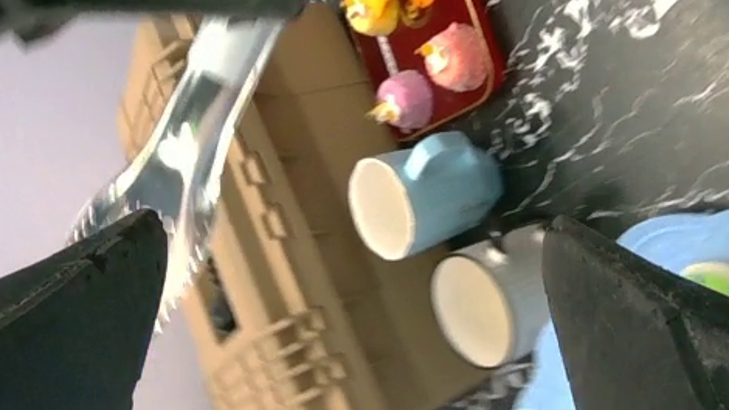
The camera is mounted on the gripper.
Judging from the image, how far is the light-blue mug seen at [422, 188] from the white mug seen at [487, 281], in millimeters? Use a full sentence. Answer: The light-blue mug seen at [422, 188] and the white mug seen at [487, 281] sit about 87 millimeters from each other.
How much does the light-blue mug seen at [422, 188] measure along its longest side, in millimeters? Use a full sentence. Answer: End to end, the light-blue mug seen at [422, 188] spans about 128 millimeters.
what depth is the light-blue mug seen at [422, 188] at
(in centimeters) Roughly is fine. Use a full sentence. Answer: From the viewpoint of this photo, the light-blue mug seen at [422, 188] is 51 centimeters away.
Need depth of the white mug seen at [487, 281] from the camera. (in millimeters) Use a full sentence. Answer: The white mug seen at [487, 281] sits 468 millimeters from the camera.
